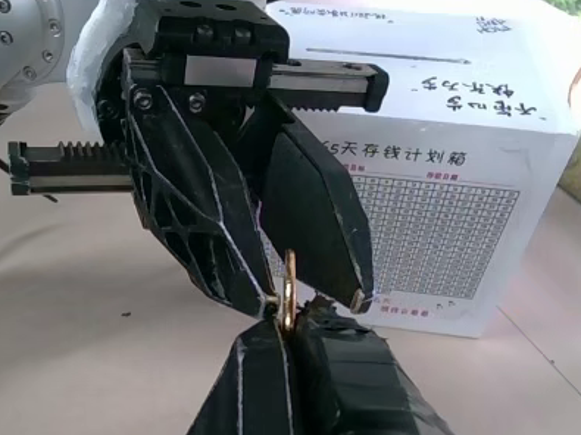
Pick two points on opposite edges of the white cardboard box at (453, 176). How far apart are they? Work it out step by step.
Actual size ≈ 20.5 cm
Edge pixels: (405, 12), (494, 311)
Size in the image = sqrt((494 - 405)^2 + (311 - 12)^2) = 312 px
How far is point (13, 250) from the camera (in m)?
0.42
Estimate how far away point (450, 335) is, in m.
0.39
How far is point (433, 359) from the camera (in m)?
0.37
